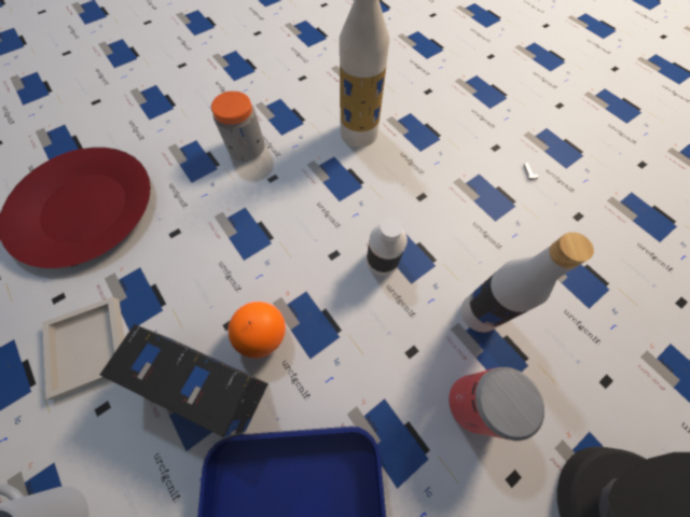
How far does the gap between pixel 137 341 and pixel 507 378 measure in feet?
1.421

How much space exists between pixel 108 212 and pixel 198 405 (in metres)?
0.408

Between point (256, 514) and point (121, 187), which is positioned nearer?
point (256, 514)

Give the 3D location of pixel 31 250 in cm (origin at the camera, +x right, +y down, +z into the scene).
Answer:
(-51.0, -1.3, 53.4)

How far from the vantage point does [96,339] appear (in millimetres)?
486

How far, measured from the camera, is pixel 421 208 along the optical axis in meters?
0.587

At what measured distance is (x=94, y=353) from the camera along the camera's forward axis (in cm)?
47.7

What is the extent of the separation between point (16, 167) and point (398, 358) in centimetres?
78.1

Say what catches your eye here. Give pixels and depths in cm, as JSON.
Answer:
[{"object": "tray", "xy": [80, 346], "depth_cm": 48.2}, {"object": "bottle", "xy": [524, 283], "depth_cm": 35.4}, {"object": "box", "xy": [185, 381], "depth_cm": 37.7}, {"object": "jar", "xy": [238, 125], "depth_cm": 55.0}]

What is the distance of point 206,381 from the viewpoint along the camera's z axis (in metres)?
0.377

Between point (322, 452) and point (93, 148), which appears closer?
point (322, 452)

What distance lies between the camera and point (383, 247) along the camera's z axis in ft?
1.498

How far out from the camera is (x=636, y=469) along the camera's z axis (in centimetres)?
35.3

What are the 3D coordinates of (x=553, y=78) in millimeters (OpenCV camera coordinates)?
(464, -402, 729)

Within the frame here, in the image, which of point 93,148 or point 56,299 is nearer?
point 56,299

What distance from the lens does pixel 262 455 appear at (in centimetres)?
42.6

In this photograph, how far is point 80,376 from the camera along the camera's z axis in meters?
0.464

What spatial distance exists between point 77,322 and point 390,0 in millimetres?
991
